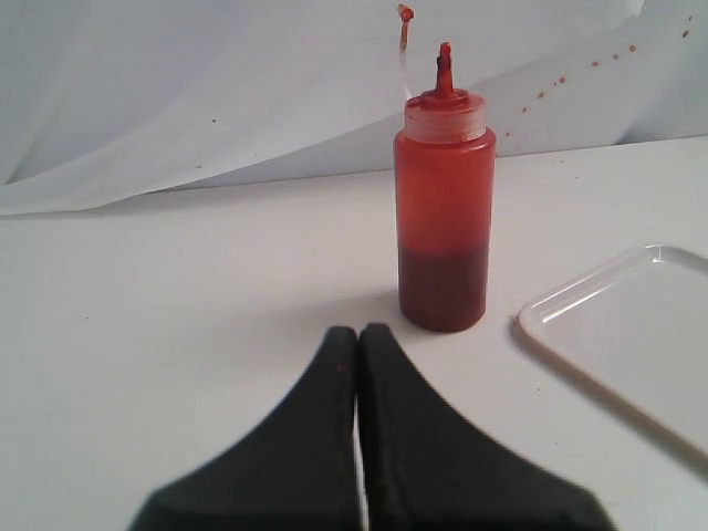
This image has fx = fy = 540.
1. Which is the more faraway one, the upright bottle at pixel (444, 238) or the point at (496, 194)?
the point at (496, 194)
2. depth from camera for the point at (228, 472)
roughly 65 mm
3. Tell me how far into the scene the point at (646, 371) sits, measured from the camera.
roughly 356 mm
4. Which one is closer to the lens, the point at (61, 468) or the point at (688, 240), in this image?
the point at (61, 468)
